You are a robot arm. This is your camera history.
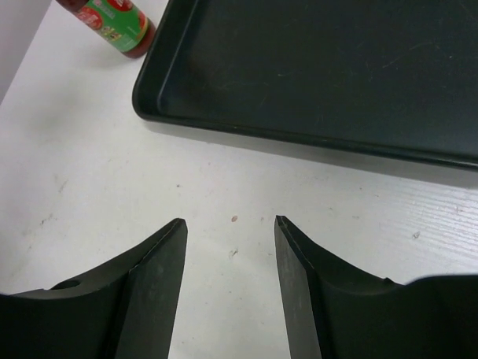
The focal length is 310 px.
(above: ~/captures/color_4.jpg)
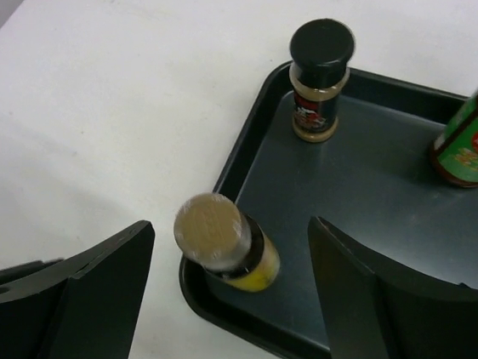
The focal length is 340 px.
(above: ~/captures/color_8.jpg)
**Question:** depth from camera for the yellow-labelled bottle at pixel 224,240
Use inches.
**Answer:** 5.1 in

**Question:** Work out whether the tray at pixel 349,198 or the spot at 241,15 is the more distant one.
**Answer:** the spot at 241,15

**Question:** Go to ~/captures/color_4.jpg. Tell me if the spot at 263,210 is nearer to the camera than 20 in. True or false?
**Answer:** true

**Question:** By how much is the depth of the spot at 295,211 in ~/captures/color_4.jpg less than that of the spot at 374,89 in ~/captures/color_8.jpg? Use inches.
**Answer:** 2.5 in

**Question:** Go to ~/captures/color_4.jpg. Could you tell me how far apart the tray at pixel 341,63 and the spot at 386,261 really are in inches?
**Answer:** 6.1 in

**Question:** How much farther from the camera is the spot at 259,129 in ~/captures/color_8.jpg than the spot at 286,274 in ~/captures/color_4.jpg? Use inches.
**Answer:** 7.6 in

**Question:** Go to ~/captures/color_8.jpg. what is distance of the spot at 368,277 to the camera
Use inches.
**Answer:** 3.2 in

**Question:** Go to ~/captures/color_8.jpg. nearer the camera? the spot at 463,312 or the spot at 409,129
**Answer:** the spot at 463,312

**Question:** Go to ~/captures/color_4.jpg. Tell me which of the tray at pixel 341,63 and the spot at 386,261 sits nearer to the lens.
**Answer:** the spot at 386,261

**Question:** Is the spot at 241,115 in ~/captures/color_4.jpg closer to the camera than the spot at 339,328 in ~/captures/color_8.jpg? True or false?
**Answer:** false

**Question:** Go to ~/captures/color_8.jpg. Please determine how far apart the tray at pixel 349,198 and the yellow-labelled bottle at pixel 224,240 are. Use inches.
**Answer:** 7.1 in

